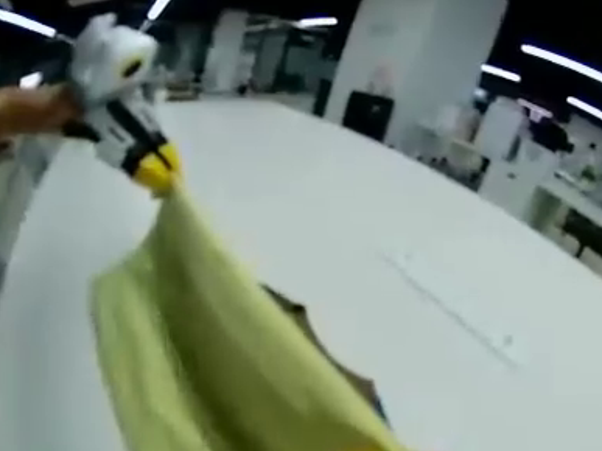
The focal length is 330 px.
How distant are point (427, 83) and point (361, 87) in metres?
0.595

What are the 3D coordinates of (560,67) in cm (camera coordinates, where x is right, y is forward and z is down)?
(387.4, 370.4, -299.2)

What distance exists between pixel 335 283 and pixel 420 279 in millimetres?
136

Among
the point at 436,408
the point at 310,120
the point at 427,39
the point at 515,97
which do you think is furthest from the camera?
the point at 515,97

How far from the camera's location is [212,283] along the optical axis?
9.06 inches

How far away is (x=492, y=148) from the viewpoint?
6.856ft

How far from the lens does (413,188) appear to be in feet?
2.740

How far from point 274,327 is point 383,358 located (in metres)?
0.196

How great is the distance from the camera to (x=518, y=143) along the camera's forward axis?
78.58 inches

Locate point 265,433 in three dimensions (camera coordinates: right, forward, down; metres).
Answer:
(-0.025, 0.149, 0.107)

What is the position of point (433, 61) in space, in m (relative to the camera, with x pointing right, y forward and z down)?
(1.043, 2.518, -1.546)

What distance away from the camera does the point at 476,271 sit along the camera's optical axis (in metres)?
0.502

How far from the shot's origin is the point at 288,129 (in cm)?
121.8

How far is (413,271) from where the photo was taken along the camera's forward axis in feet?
1.532

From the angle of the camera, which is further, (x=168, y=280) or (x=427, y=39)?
(x=427, y=39)

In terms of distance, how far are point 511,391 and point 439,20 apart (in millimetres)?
3003

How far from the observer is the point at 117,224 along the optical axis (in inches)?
18.76

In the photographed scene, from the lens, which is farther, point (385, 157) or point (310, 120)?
point (310, 120)

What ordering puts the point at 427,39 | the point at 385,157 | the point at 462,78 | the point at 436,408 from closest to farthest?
the point at 436,408
the point at 385,157
the point at 427,39
the point at 462,78

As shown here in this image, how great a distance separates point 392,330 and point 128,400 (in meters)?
0.289

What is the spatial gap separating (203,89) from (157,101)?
13.944ft

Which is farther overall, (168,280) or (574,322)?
(574,322)

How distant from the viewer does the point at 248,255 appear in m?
0.441
